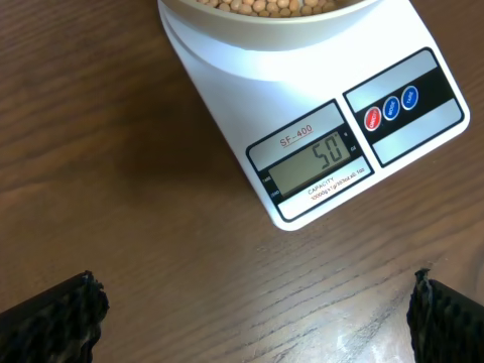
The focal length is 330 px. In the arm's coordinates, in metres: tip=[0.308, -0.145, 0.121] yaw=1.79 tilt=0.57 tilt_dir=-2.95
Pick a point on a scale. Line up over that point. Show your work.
Scale: pixel (332, 110)
Spot straight below the gripper: (254, 252)
Offset right in the image: about 0.048 m
Offset up in the image: about 0.092 m
Image right, in the arm's axes = (cos(yaw), sin(yaw)) = (cos(1.79), sin(1.79)) = (-0.217, 0.976)
Image up, in the arm's axes = (-sin(yaw), cos(yaw)) = (-0.976, -0.217)
Move = offset right * image right + offset up * image up = 0.048 * (-0.217, 0.976) + 0.092 * (-0.976, -0.217) = (-0.100, 0.027) m
Target = tip + move = (0.308, -0.145) + (-0.100, 0.027) = (0.208, -0.118) m
Length of the move = sqrt((-0.100)^2 + 0.027^2) = 0.104 m
Already lined up (within 0.02 m)? 0.104 >= 0.02, so no
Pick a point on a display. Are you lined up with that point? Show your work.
Display: pixel (316, 160)
Spot straight below the gripper: (254, 252)
Offset right in the image: about 0.038 m
Offset up in the image: about 0.060 m
Image right, in the arm's axes = (cos(yaw), sin(yaw)) = (cos(1.79), sin(1.79)) = (-0.217, 0.976)
Image up, in the arm's axes = (-sin(yaw), cos(yaw)) = (-0.976, -0.217)
Move = offset right * image right + offset up * image up = 0.038 * (-0.217, 0.976) + 0.060 * (-0.976, -0.217) = (-0.067, 0.024) m
Target = tip + move = (0.308, -0.145) + (-0.067, 0.024) = (0.241, -0.121) m
Length of the move = sqrt((-0.067)^2 + 0.024^2) = 0.071 m
Lined up (within 0.02 m)? 0.071 >= 0.02, so no
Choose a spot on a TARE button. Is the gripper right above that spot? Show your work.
TARE button: pixel (392, 107)
Spot straight below the gripper: (254, 252)
Offset right in the image: about 0.088 m
Offset up in the image: about 0.095 m
Image right, in the arm's axes = (cos(yaw), sin(yaw)) = (cos(1.79), sin(1.79)) = (-0.217, 0.976)
Image up, in the arm's axes = (-sin(yaw), cos(yaw)) = (-0.976, -0.217)
Move = offset right * image right + offset up * image up = 0.088 * (-0.217, 0.976) + 0.095 * (-0.976, -0.217) = (-0.112, 0.065) m
Target = tip + move = (0.308, -0.145) + (-0.112, 0.065) = (0.196, -0.080) m
Length of the move = sqrt((-0.112)^2 + 0.065^2) = 0.129 m
Lined up (within 0.02 m)? 0.129 >= 0.02, so no
